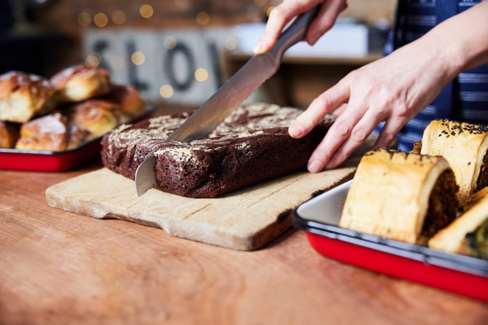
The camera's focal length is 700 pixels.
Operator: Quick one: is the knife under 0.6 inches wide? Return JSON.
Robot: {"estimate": false}
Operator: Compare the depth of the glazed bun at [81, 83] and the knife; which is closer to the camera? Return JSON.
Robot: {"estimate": "knife"}
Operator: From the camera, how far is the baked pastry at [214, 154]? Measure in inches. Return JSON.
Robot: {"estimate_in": 31}
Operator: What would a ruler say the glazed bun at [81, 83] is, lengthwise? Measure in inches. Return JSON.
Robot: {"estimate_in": 3}
